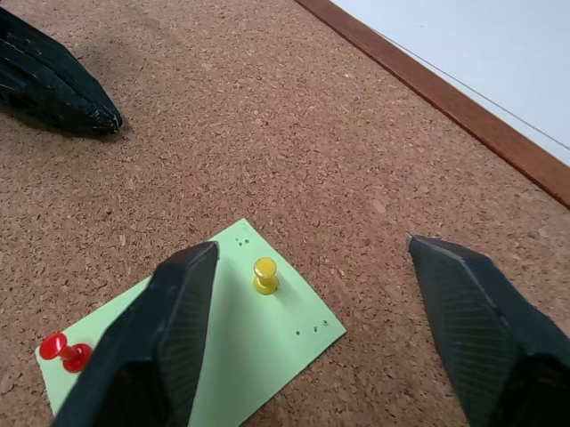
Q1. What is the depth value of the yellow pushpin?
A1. 10.3 cm

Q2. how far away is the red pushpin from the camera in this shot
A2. 9.2 cm

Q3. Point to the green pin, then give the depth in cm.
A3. The camera can't see the green pin from here.

